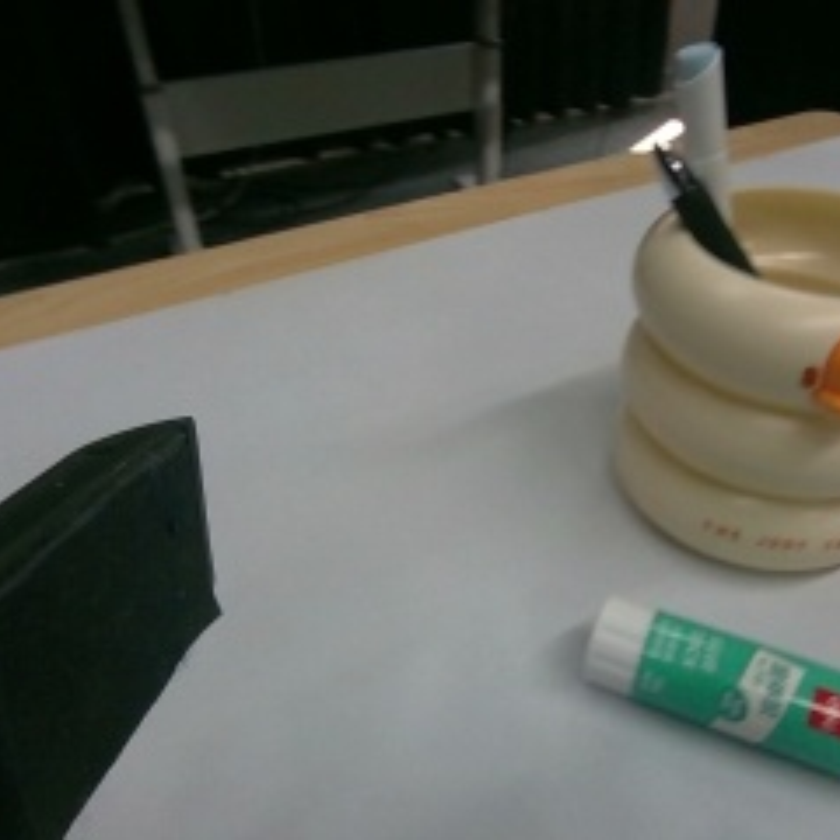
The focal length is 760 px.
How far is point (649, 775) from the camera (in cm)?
19.8
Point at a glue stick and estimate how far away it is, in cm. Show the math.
Position in the image: (789, 705)
Edges: (769, 747), (802, 659)
Span in the image = √((802 − 769)² + (747 − 659)²) = 94 px
True span ≈ 2.4 cm
Distance from the camera = focal length × true span / span in the image = 760 × 2.4 / 94 = 19.4 cm
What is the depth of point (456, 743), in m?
0.204
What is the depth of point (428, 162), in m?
2.230
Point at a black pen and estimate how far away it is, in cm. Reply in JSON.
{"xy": [694, 204], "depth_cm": 21.8}
